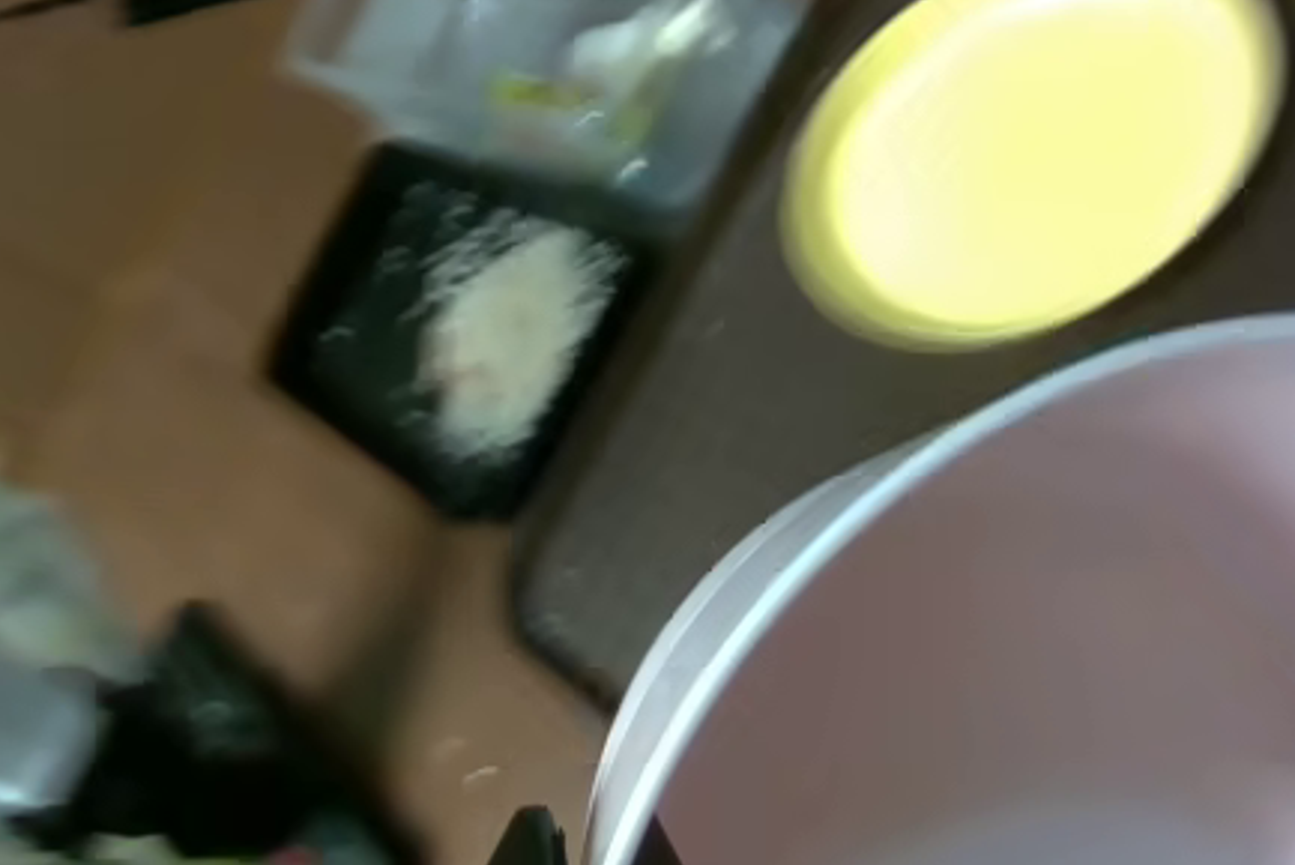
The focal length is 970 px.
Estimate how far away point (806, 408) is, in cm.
44.8
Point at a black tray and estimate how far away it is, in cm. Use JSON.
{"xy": [345, 366], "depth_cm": 66.9}
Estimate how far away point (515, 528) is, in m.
0.53
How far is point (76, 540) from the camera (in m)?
0.87
